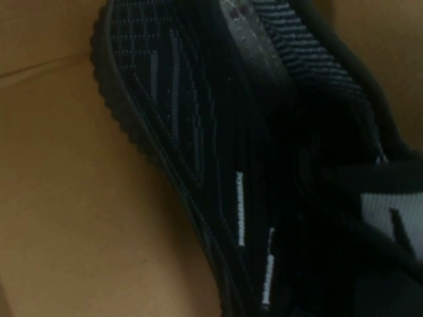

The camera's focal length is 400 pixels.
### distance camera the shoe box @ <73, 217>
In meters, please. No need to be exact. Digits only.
0.23

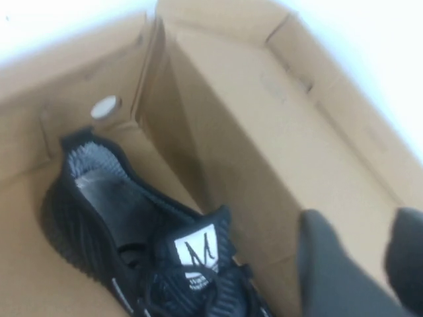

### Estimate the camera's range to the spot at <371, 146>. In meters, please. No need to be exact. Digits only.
0.41

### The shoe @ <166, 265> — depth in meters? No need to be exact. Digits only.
0.24

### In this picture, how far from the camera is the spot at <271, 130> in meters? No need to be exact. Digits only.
0.28

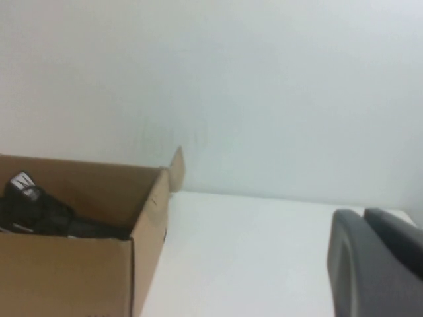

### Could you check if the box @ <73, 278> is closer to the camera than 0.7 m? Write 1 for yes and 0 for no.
1

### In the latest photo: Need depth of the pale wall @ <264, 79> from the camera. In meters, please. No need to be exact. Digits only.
0.73

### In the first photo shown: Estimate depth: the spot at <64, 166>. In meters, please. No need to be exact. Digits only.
0.23

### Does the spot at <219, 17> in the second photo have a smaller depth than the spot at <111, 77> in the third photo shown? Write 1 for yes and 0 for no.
1

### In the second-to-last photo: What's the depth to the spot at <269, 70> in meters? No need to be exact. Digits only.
0.36

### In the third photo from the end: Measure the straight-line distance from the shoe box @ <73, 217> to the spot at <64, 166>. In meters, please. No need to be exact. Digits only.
0.03

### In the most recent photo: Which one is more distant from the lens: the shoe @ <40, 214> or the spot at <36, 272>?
shoe @ <40, 214>

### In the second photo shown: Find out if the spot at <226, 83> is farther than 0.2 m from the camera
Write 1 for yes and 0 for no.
1

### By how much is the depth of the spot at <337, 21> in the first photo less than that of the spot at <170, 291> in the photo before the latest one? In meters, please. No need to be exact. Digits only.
0.03

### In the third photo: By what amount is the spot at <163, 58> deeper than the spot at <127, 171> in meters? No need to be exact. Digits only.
0.15

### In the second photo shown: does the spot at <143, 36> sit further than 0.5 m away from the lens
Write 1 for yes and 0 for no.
0

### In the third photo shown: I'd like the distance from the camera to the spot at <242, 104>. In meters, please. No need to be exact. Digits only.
0.75

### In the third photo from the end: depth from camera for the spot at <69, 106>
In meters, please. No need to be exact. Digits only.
0.24

